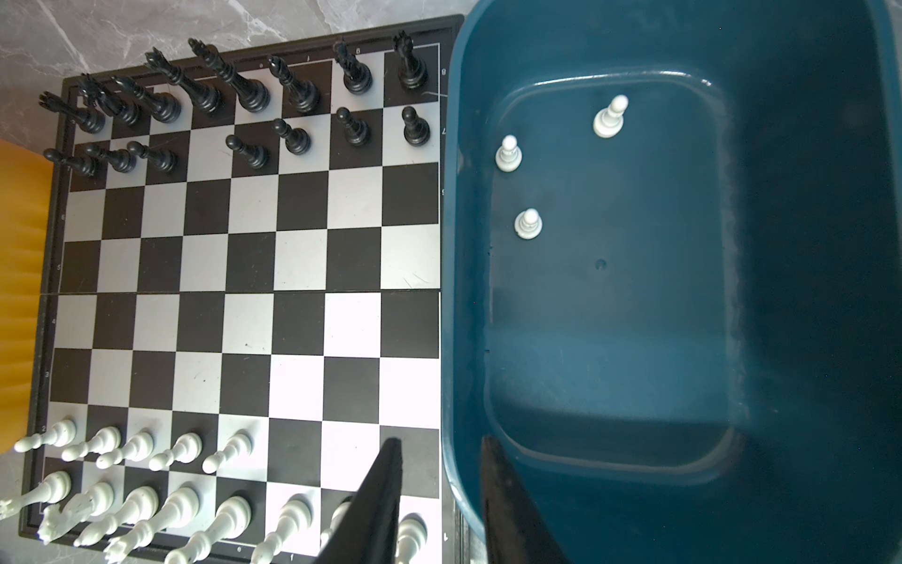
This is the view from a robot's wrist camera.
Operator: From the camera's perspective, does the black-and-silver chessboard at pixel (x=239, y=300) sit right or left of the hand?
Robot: left
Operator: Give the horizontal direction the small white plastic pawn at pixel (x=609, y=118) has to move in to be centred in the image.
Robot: left
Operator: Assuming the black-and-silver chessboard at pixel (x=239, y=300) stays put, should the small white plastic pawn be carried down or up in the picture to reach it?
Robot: down
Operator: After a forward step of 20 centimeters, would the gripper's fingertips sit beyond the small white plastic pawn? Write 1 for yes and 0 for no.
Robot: 1
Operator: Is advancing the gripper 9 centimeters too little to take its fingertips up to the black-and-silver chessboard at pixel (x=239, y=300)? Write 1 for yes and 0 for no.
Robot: 1
